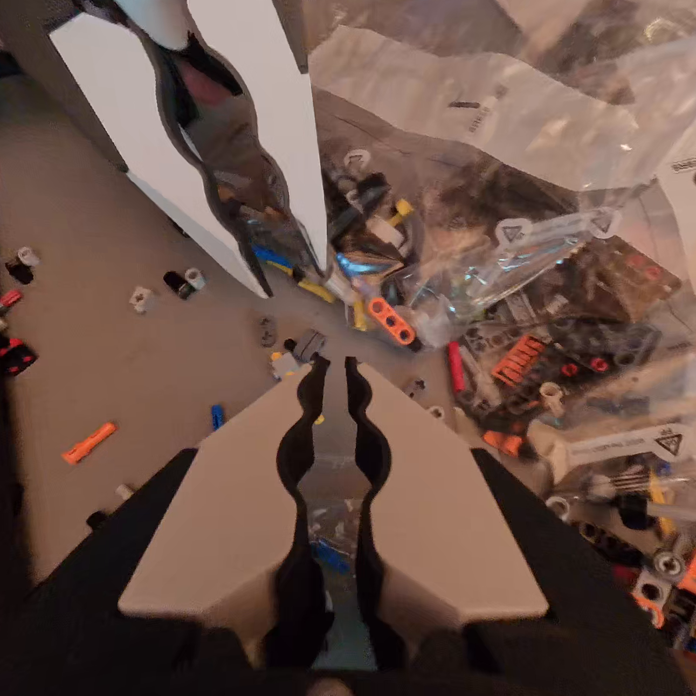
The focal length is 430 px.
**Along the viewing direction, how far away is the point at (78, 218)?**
25.7 cm

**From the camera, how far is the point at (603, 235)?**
18.3 cm

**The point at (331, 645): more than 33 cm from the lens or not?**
no

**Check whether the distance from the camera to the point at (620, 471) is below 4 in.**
no

